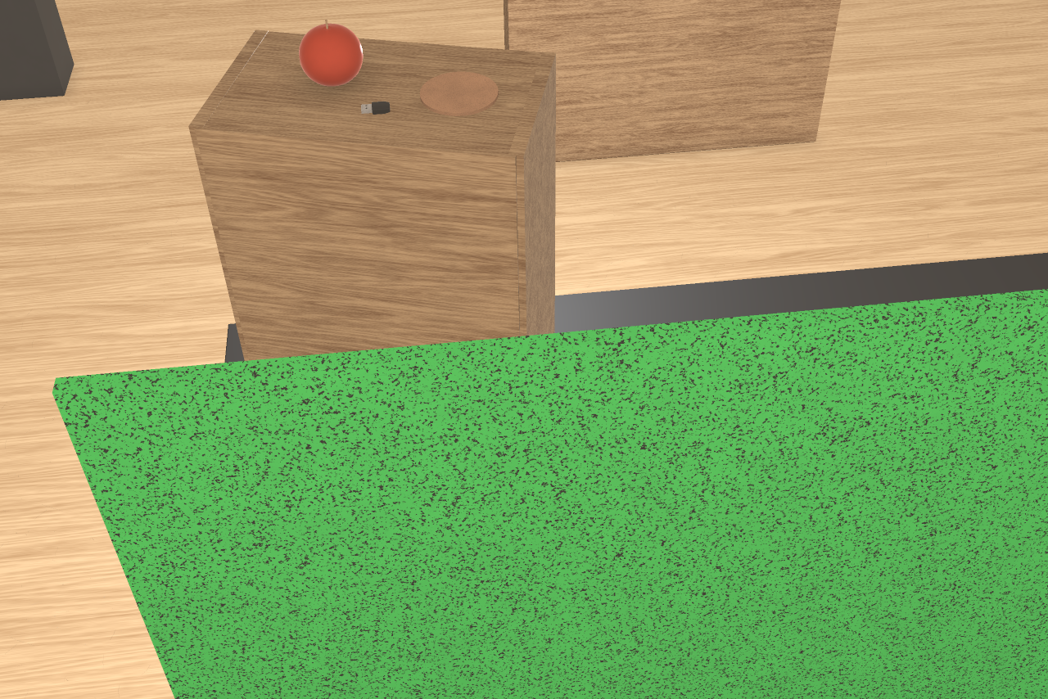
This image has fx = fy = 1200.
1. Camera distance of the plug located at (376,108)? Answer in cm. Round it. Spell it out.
One hundred thirty-two centimetres
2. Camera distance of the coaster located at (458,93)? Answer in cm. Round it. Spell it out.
One hundred thirty-five centimetres
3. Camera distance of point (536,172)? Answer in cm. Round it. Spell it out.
One hundred thirty-seven centimetres
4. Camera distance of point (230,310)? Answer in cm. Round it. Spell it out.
Three hundred one centimetres
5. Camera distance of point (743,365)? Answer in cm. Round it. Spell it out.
One hundred nineteen centimetres
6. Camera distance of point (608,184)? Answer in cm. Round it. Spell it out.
Three hundred thirty-nine centimetres
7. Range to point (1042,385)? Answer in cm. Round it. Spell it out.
One hundred twenty-six centimetres
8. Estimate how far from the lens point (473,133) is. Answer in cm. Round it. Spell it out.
One hundred twenty-nine centimetres
